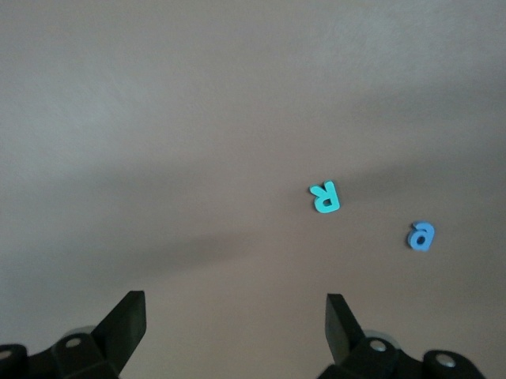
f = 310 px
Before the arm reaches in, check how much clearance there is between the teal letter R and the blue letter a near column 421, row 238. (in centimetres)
8.8
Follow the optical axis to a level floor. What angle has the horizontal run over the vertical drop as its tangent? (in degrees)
15
